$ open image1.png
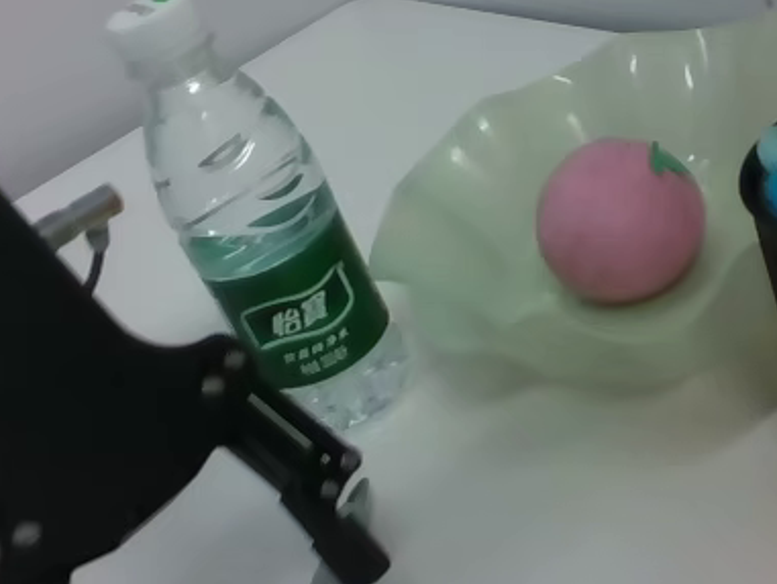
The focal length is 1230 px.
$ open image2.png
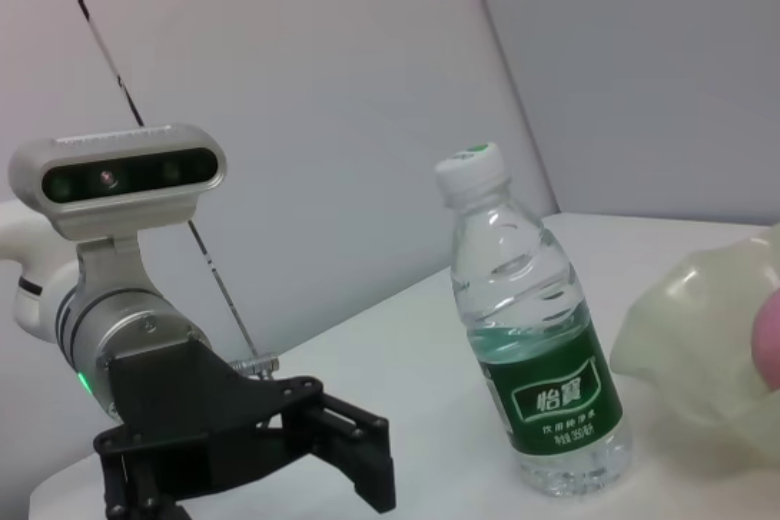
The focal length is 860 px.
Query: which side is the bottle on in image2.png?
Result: Right
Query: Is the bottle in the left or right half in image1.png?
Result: Left
